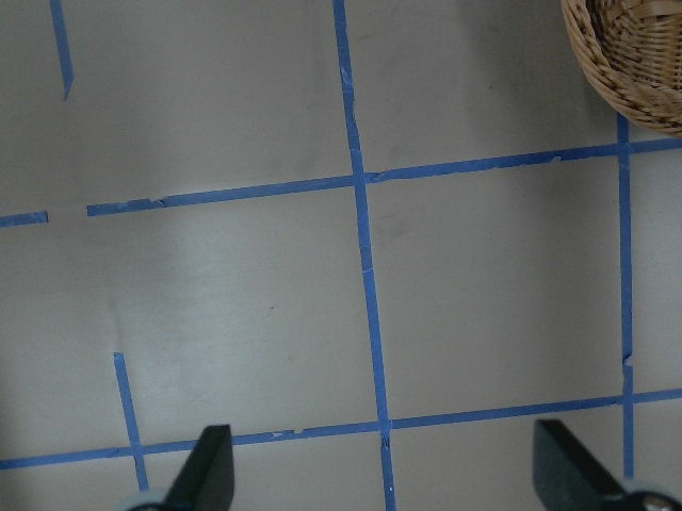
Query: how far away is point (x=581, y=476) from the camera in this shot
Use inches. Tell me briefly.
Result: From the lens, point (x=581, y=476) is about 4.5in away.
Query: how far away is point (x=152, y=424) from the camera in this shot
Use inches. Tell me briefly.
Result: From the lens, point (x=152, y=424) is about 19.0in away.
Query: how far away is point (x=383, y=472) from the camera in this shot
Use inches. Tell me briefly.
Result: From the lens, point (x=383, y=472) is about 19.3in away.
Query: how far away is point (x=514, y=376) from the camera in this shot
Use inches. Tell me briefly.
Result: From the lens, point (x=514, y=376) is about 18.7in away.
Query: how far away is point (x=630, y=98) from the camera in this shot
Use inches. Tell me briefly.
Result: From the lens, point (x=630, y=98) is about 14.2in away.
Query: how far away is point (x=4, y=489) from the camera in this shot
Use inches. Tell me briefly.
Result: From the lens, point (x=4, y=489) is about 19.5in away.
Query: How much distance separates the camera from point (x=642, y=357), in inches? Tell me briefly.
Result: Point (x=642, y=357) lies at roughly 18.5in from the camera.
